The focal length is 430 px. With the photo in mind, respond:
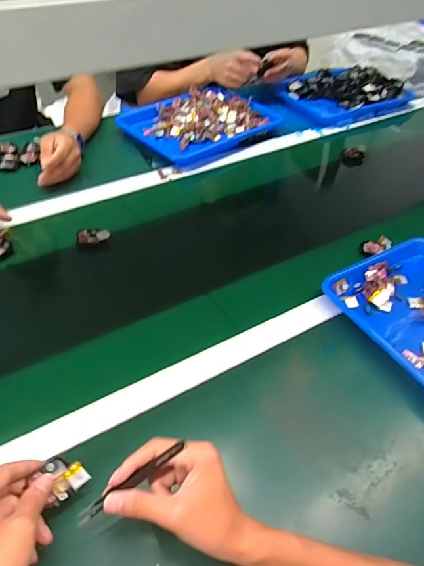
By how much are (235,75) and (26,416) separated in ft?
3.011

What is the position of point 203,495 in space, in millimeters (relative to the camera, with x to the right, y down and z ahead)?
(-8, 182, 353)

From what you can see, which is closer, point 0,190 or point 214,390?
point 214,390

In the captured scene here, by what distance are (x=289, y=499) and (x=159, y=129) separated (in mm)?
824

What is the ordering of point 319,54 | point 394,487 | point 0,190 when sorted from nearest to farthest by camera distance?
point 394,487 < point 0,190 < point 319,54

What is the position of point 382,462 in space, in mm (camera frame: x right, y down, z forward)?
(197, 208, 488)

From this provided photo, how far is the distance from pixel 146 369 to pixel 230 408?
178mm

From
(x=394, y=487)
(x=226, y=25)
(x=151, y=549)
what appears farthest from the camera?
(x=226, y=25)

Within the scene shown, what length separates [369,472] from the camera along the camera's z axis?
0.477 metres

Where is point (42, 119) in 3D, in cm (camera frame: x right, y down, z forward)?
(-45.6, -43.2, 119.1)

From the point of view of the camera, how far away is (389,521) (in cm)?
44.1

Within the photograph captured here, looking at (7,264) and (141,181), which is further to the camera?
(141,181)

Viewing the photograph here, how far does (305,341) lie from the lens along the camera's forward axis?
1.941ft

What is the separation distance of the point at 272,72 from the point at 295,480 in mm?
970

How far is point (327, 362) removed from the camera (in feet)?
1.907

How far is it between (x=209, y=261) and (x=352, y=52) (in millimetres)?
894

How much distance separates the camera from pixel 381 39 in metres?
1.328

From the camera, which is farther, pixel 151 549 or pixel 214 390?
pixel 214 390

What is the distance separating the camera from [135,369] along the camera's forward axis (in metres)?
0.638

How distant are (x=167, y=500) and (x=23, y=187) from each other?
27.67 inches

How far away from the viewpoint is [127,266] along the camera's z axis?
4.254 feet

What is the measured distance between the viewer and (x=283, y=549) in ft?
1.139

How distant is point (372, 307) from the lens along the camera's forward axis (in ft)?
2.142
